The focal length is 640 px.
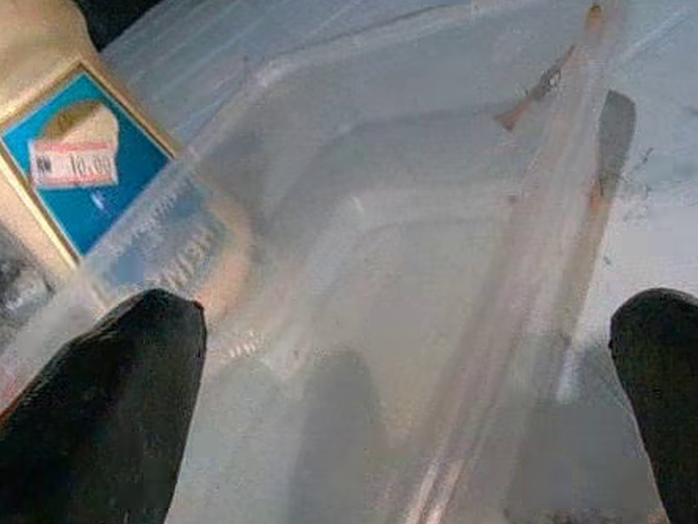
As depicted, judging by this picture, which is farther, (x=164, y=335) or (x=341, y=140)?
(x=341, y=140)

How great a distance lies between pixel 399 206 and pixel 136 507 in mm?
144

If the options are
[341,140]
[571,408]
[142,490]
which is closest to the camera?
[142,490]

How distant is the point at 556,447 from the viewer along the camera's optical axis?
12.2cm

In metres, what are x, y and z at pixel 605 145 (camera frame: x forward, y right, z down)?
(0.176, 0.071, -0.032)

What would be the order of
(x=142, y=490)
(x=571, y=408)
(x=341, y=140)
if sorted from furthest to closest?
(x=341, y=140) > (x=571, y=408) > (x=142, y=490)

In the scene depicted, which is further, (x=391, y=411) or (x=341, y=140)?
(x=341, y=140)

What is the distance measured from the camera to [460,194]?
193 millimetres

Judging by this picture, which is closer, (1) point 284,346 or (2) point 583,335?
(2) point 583,335

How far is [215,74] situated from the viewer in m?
0.435

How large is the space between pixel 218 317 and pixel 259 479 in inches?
2.16

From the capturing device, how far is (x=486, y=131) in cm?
20.0

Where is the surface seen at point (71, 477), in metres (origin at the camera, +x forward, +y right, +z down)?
(0.061, -0.026, 0.020)

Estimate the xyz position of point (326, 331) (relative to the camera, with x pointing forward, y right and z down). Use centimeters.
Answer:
(18.9, -0.6, 2.1)

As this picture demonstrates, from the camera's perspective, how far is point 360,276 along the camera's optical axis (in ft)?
0.648

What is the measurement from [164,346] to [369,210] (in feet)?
0.442

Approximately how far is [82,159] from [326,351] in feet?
0.294

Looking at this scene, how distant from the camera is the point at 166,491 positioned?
0.288 ft

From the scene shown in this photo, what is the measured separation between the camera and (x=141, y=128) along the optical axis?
0.203 meters

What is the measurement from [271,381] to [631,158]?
0.118 meters

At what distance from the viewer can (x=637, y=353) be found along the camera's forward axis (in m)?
0.093

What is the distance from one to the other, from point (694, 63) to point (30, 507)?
0.194 meters

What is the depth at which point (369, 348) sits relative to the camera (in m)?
0.174
